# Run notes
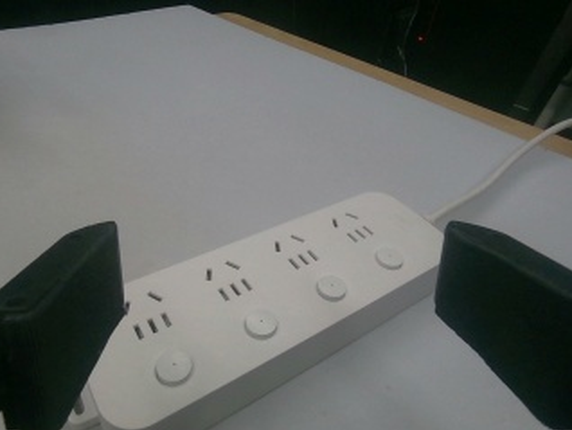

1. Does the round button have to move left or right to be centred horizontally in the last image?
right
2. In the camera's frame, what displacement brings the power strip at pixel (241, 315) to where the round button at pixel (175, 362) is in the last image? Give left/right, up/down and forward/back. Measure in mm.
left: 27 mm, down: 13 mm, back: 22 mm
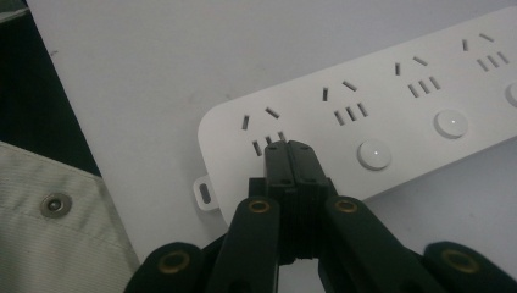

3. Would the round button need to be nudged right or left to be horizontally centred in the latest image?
left
